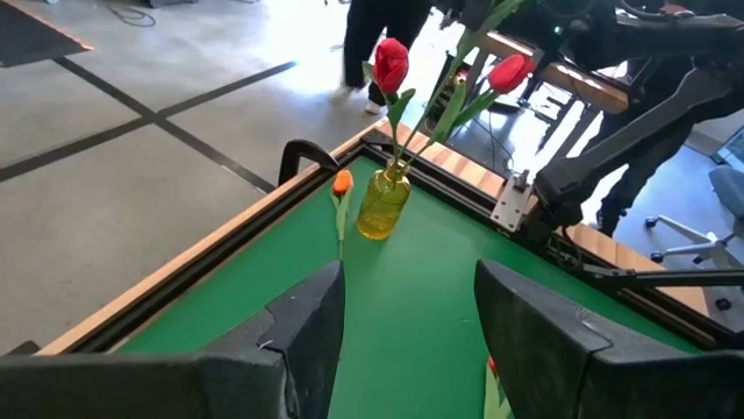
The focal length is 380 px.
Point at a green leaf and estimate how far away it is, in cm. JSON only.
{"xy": [443, 128], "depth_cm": 45.6}
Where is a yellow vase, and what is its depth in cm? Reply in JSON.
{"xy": [388, 187], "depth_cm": 54.9}
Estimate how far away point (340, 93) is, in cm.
272.8
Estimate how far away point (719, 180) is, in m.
2.195
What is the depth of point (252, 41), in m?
2.922
